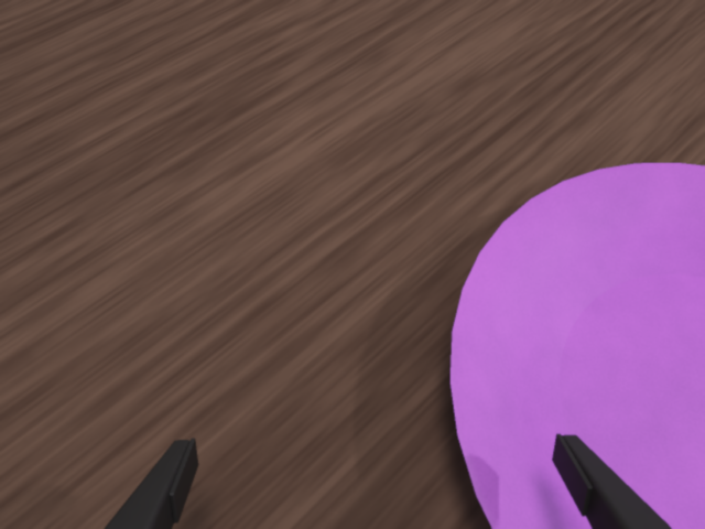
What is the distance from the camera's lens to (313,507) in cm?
17.5

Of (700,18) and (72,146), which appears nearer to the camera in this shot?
(72,146)

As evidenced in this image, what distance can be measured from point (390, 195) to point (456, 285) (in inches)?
2.13

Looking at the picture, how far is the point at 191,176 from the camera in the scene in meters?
0.247

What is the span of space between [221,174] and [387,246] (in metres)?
0.087

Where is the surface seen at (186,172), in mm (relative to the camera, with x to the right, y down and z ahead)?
(-79, -44, 248)

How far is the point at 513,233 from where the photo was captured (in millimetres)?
206

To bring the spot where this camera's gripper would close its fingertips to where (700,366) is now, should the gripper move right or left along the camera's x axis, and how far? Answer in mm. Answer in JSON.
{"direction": "right", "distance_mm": 125}

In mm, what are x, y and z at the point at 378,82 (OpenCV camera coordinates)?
(14, -99, 283)

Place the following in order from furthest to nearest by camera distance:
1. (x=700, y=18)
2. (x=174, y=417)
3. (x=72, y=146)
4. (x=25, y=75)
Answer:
(x=700, y=18) → (x=25, y=75) → (x=72, y=146) → (x=174, y=417)

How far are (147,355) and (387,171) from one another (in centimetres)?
13.4

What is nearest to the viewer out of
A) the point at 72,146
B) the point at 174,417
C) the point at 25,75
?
the point at 174,417

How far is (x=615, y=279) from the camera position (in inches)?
8.54

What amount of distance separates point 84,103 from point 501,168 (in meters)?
0.215

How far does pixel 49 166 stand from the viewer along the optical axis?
248 millimetres

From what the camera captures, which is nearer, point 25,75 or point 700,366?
point 700,366

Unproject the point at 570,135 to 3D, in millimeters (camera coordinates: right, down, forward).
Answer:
(111, -66, 266)

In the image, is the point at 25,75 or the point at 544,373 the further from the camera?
the point at 25,75

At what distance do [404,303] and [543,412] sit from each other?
2.59 inches

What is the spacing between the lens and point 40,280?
0.711 ft

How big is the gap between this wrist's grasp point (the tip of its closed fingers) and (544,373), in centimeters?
7.9

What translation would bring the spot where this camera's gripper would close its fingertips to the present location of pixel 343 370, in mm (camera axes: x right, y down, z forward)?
(-11, -12, 50)

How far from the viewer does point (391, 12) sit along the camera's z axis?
0.315 metres

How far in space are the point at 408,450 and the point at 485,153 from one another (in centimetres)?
14.8

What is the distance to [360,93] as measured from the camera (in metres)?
0.278

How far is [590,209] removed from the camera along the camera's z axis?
21.9cm
